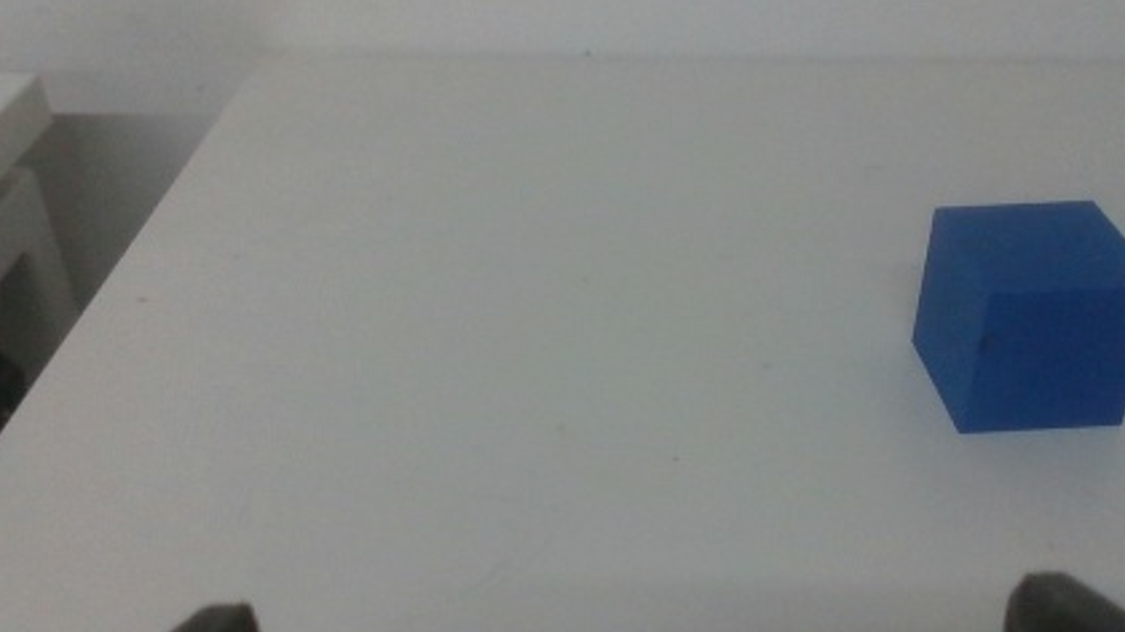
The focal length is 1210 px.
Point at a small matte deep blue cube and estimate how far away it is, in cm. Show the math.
Location: (1035, 320)
Edges: (1037, 204), (1037, 429)
Size in pixels = 429 - 204 = 225 px
Actual size ≈ 6.9 cm
Distance = focal length * actual size / size in pixels = 1210 * 6.9 / 225 = 37.1 cm
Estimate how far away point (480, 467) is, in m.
0.357
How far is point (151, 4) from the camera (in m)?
0.619
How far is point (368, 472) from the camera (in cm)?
35.6
